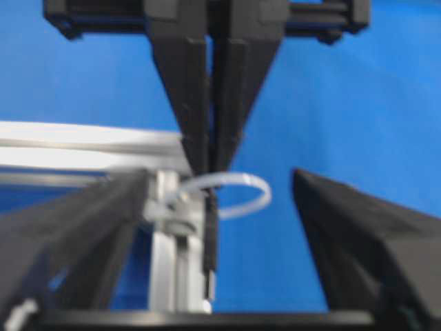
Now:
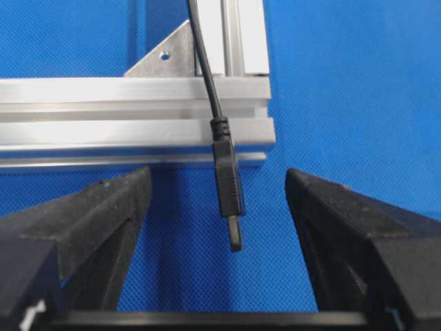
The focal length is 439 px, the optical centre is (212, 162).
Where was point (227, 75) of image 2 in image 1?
out of view
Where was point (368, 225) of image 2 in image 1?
on the gripper
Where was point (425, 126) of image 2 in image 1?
out of view
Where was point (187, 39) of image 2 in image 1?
out of view
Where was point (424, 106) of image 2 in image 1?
out of view
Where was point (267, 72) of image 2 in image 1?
out of view
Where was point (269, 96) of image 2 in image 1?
out of view
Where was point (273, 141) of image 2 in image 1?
out of view
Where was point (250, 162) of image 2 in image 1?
out of view
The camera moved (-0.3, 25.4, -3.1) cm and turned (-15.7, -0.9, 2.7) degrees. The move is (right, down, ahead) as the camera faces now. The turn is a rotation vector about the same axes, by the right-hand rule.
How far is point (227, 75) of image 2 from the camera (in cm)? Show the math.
In image 1: out of view, so can't triangulate
Depth ≈ 19.1 cm
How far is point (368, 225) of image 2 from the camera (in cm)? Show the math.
In image 1: it moves with the camera, so can't triangulate
Depth ≈ 9.2 cm
